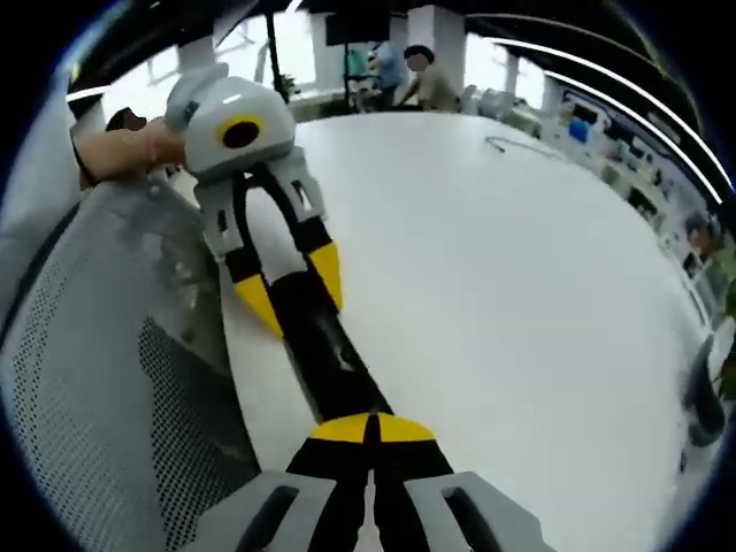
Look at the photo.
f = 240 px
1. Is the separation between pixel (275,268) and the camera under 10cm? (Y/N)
N
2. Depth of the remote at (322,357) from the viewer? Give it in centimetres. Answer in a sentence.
In this image, the depth of the remote at (322,357) is roughly 14.3cm.
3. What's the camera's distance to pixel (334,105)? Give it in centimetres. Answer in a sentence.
Along the camera's viewing axis, pixel (334,105) is 163.9cm out.
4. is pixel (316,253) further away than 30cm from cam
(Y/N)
N
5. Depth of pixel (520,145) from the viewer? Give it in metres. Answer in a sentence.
Seen from the camera, pixel (520,145) lies at a depth of 0.552m.
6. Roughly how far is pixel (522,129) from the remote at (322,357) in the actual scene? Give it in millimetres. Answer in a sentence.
Going straight from pixel (522,129) to the remote at (322,357) covers 3317mm.
